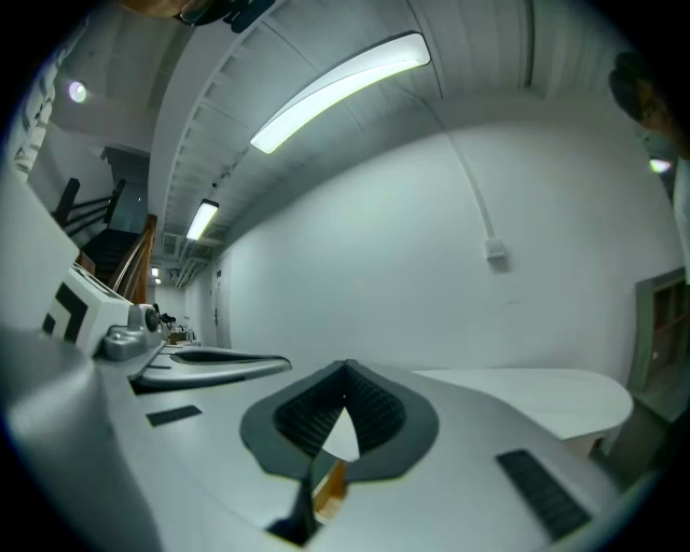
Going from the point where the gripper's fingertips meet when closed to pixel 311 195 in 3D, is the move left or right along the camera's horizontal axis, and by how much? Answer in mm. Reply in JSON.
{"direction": "left", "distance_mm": 304}

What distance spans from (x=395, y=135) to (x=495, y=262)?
1091 millimetres

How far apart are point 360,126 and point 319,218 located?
2.929ft

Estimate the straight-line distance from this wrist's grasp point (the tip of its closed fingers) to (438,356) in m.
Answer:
0.852

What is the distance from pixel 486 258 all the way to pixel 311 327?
1.188 metres

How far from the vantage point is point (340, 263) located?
1095mm

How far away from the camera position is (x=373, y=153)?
1.031 m

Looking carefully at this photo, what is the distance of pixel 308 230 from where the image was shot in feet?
4.252

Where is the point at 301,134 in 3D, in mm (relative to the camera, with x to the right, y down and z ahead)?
(-388, -1244, 1112)

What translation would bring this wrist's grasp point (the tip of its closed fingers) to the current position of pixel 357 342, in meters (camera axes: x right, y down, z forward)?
(0.077, 0.352, 0.866)

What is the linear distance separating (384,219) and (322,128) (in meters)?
1.009

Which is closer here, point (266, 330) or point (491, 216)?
point (491, 216)

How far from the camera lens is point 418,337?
0.784m

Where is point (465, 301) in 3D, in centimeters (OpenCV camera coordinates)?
(57.8, 11.5, 68.2)

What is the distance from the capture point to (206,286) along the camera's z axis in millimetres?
3065

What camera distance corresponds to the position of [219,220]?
7.174ft

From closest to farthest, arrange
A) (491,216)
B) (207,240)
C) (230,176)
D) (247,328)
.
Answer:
(491,216), (230,176), (247,328), (207,240)

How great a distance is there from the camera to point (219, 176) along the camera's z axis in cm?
136.4

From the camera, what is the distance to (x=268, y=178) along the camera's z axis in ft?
5.183

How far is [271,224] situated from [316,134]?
1.013 m

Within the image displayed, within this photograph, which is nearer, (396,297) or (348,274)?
(396,297)

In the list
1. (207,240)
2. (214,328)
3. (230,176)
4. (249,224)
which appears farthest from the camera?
(214,328)

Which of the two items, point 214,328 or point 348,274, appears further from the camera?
point 214,328

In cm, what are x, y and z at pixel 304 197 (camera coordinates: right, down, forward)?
(-38.1, -73.2, 137.8)

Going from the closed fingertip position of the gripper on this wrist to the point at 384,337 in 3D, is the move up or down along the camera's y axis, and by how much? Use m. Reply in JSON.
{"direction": "down", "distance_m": 0.292}

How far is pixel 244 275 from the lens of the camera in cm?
189.2

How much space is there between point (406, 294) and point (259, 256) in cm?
161.3
